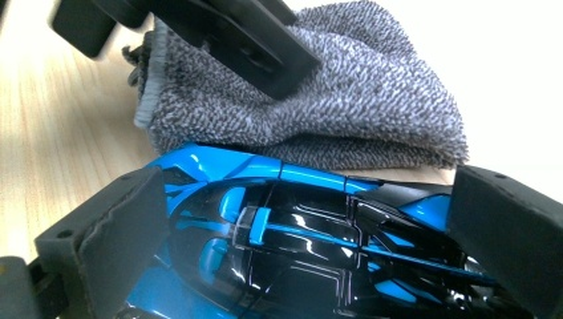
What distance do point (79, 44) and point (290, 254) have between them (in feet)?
0.335

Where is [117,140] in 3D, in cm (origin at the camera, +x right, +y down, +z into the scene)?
(-8.2, -1.0, 14.4)

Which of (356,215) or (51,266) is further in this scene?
(356,215)

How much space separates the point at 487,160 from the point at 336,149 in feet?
0.247

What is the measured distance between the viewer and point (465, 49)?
0.616ft

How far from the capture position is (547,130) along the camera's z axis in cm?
15.0

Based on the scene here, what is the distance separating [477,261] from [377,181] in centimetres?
3.6

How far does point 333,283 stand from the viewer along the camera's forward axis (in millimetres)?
80

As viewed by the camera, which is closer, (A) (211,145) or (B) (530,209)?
(B) (530,209)

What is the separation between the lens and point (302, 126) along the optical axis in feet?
0.394

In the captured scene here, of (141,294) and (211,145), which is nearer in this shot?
(141,294)

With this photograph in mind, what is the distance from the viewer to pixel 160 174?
79mm

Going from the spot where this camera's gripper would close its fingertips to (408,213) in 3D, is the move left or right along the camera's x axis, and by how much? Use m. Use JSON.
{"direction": "right", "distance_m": 0.033}

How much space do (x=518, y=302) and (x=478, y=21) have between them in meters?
0.213

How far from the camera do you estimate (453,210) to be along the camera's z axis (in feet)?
0.266

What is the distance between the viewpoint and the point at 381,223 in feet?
0.299

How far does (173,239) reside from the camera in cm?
8.4

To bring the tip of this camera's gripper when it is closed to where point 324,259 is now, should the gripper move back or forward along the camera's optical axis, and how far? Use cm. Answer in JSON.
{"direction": "back", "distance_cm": 3.0}

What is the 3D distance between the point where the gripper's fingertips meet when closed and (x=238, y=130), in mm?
33

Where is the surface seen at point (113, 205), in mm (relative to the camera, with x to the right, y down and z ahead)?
(-36, 10, 62)

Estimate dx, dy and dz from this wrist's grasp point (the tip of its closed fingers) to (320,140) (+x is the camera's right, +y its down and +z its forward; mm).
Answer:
(9, -15, 20)

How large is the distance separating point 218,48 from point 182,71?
0.027 meters

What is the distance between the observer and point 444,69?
0.579 ft

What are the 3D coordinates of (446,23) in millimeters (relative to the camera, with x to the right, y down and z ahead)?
(118, -97, 204)

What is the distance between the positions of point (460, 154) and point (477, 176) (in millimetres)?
41

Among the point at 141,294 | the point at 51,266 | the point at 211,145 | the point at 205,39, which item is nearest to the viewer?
the point at 51,266

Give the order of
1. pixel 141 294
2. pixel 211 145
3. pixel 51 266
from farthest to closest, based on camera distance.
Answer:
pixel 211 145 > pixel 141 294 > pixel 51 266
